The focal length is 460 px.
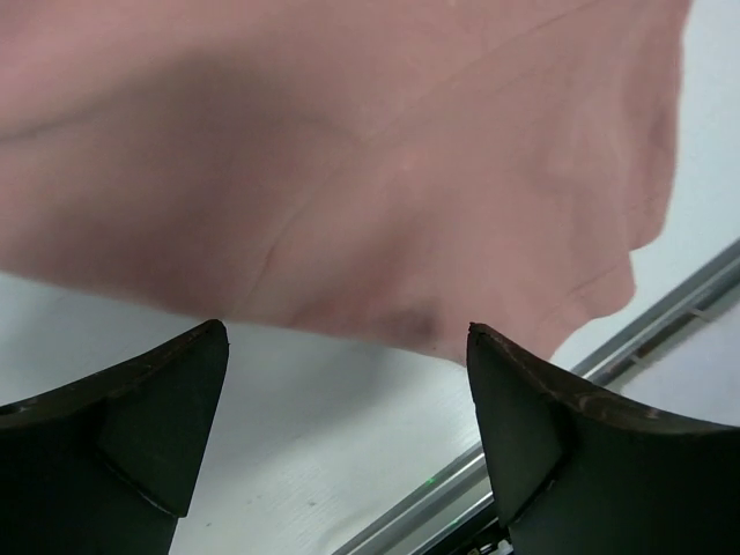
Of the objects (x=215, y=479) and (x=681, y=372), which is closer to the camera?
(x=215, y=479)

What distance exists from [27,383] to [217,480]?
0.09 m

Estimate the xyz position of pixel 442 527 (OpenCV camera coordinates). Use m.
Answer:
(0.052, 0.158, 0.289)

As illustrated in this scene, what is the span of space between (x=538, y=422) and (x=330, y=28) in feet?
0.39

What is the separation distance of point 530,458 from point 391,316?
10.1 cm

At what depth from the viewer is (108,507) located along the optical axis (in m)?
0.08

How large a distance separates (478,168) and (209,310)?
0.366 feet

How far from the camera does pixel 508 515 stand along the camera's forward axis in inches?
4.18

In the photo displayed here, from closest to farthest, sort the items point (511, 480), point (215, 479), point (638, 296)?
point (511, 480), point (215, 479), point (638, 296)

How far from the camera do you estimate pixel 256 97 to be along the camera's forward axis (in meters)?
0.13

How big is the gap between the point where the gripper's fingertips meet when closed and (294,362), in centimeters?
4.7

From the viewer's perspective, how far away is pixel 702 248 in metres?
0.25

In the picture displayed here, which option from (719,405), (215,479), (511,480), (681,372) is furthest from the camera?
(719,405)

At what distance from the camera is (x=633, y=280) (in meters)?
0.23

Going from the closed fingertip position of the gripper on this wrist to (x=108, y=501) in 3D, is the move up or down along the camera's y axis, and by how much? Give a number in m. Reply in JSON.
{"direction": "down", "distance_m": 0.023}

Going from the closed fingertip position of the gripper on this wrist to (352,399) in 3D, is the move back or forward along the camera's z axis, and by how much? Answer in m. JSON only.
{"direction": "forward", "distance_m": 0.058}

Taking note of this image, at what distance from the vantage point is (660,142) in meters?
0.20

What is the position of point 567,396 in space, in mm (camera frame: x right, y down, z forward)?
(38, 21, 84)

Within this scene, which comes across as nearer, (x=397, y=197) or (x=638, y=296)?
(x=397, y=197)

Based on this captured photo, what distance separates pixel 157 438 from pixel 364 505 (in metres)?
0.18

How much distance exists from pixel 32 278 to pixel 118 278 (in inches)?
0.93

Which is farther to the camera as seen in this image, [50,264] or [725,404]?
[725,404]

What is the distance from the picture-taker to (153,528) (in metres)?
0.10

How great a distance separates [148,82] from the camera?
12.3 centimetres

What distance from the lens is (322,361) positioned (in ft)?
0.63

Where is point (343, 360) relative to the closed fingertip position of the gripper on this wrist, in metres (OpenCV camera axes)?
(-0.002, 0.017, 0.047)

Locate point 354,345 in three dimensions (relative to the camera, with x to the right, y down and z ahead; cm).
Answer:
(-0.3, 2.7, 19.4)
